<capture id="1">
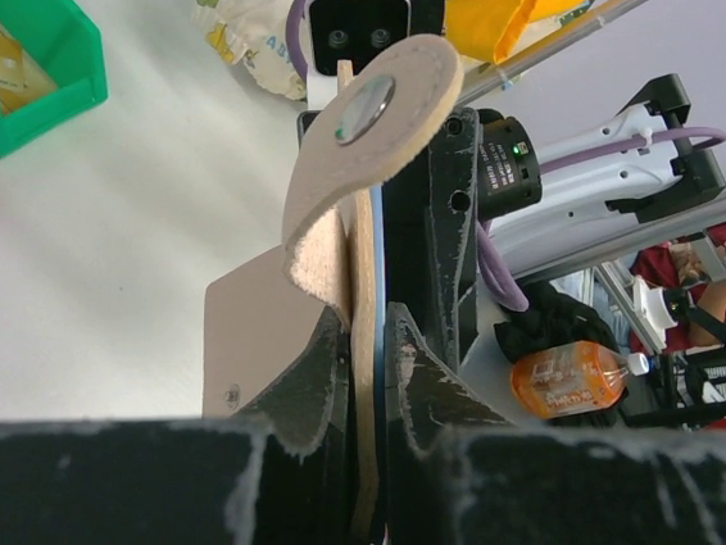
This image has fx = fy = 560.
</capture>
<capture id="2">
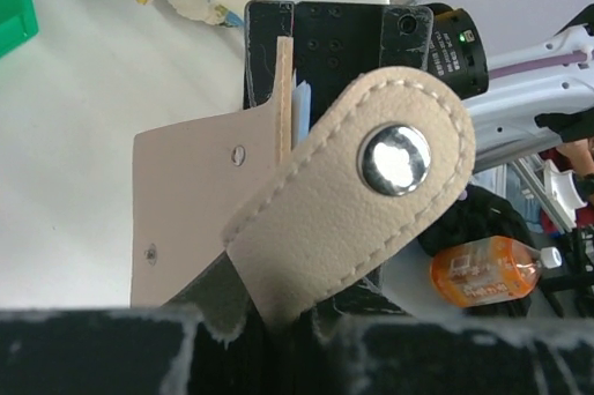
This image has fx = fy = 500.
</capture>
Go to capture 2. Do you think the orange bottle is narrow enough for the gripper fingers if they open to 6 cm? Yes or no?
no
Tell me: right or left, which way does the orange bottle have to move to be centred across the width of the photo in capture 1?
left
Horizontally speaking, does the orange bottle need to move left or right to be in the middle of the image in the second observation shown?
left
